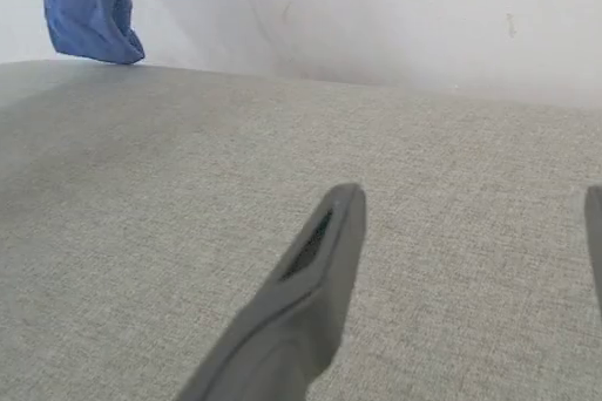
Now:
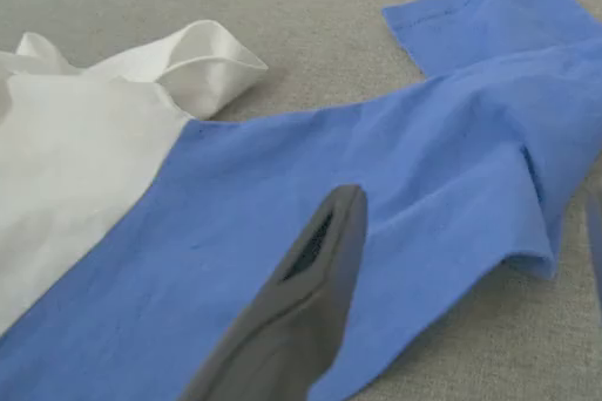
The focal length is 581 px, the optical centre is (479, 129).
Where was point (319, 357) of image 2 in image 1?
on the gripper
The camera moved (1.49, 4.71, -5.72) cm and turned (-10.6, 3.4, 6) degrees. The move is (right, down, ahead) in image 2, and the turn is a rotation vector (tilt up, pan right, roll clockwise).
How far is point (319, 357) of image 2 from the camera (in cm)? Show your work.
Same point in image 1: it moves with the camera, so can't triangulate
Depth by eye ≈ 8.3 cm
